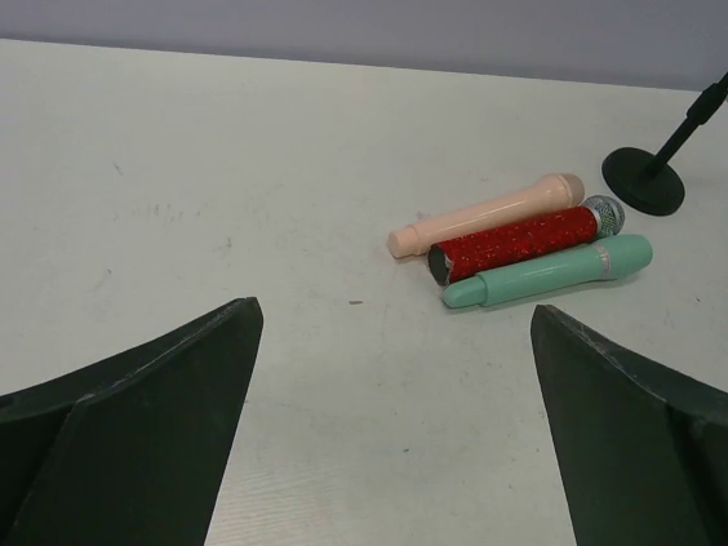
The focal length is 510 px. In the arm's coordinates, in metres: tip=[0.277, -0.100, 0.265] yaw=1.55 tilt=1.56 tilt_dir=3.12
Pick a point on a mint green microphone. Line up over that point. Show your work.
Mint green microphone: pixel (612, 258)
Spot straight below the gripper: (310, 507)
Error right in the image ≈ 0.260 m
Error up in the image ≈ 0.236 m
Image right, in the arm's axes = (cos(yaw), sin(yaw)) = (cos(1.55), sin(1.55)) = (0.021, 1.000)
Image up, in the arm's axes = (-sin(yaw), cos(yaw)) = (-1.000, 0.021)
Move = error right × image right + error up × image up = 0.260 × (0.021, 1.000) + 0.236 × (-1.000, 0.021) = (-0.231, 0.265) m
New position = tip + move = (0.277, -0.100) + (-0.231, 0.265) = (0.046, 0.165) m
Length of the move = √((-0.231)² + 0.265²) = 0.352 m
Lined up before the move (within 0.02 m)? 0.352 ≥ 0.02, so no
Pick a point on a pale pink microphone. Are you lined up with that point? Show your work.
Pale pink microphone: pixel (560, 191)
Spot straight below the gripper: (310, 507)
Error right in the image ≈ 0.214 m
Error up in the image ≈ 0.312 m
Image right, in the arm's axes = (cos(yaw), sin(yaw)) = (cos(1.55), sin(1.55)) = (0.021, 1.000)
Image up, in the arm's axes = (-sin(yaw), cos(yaw)) = (-1.000, 0.021)
Move = error right × image right + error up × image up = 0.214 × (0.021, 1.000) + 0.312 × (-1.000, 0.021) = (-0.308, 0.221) m
New position = tip + move = (0.277, -0.100) + (-0.308, 0.221) = (-0.031, 0.121) m
Length of the move = √((-0.308)² + 0.221²) = 0.379 m
Lined up (within 0.02 m)? 0.379 ≥ 0.02, so no
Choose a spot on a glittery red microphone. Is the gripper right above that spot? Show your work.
Glittery red microphone: pixel (455, 261)
Spot straight below the gripper: (310, 507)
Error right in the image ≈ 0.096 m
Error up in the image ≈ 0.201 m
Image right, in the arm's axes = (cos(yaw), sin(yaw)) = (cos(1.55), sin(1.55)) = (0.021, 1.000)
Image up, in the arm's axes = (-sin(yaw), cos(yaw)) = (-1.000, 0.021)
Move = error right × image right + error up × image up = 0.096 × (0.021, 1.000) + 0.201 × (-1.000, 0.021) = (-0.199, 0.100) m
New position = tip + move = (0.277, -0.100) + (-0.199, 0.100) = (0.078, 0.000) m
Length of the move = √((-0.199)² + 0.100²) = 0.223 m
Lined up (within 0.02 m)? 0.223 ≥ 0.02, so no
